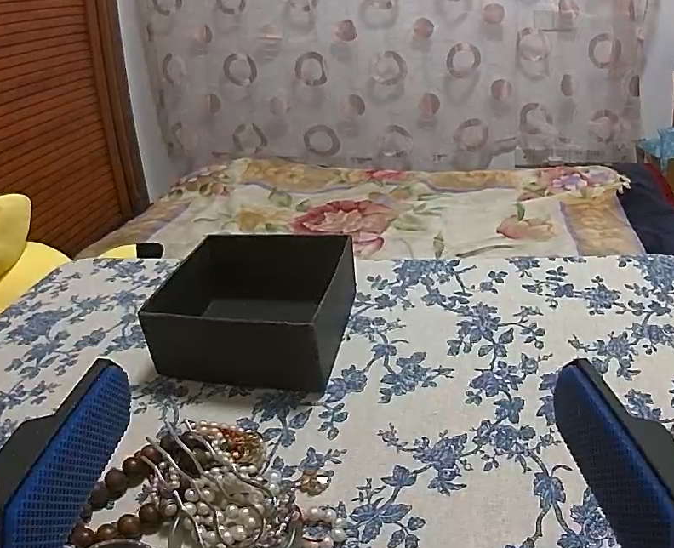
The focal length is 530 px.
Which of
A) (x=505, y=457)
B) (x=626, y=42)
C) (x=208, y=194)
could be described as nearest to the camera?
(x=505, y=457)

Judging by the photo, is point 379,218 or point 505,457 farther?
point 379,218

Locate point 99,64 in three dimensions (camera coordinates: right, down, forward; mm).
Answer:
(-676, -578, 1291)

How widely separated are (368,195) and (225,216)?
396 millimetres

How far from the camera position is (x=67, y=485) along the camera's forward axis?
84 mm

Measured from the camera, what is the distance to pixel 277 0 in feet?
6.55

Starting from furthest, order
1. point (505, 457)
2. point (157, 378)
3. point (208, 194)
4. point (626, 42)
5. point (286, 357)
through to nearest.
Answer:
point (626, 42), point (208, 194), point (157, 378), point (286, 357), point (505, 457)

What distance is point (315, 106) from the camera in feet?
7.20

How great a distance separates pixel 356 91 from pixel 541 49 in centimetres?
81.1

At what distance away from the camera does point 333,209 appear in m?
1.38

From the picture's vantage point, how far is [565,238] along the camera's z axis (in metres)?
1.10

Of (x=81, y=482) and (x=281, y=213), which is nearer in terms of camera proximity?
(x=81, y=482)

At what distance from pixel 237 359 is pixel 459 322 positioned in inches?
6.66

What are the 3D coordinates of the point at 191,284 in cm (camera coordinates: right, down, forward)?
(-11.8, 1.0, 41.7)

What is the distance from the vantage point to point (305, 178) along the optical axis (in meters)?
1.56

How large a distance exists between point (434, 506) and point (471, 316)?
7.11 inches

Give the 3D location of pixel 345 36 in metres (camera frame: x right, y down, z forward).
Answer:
(0.036, -0.988, 2.033)

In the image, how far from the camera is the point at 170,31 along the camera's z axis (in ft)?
6.97

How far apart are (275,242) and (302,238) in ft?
0.08

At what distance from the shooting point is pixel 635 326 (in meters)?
0.35

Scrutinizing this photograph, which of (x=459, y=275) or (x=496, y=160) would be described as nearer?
(x=459, y=275)

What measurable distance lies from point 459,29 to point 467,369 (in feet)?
6.43

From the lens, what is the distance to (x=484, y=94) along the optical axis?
205.0 cm
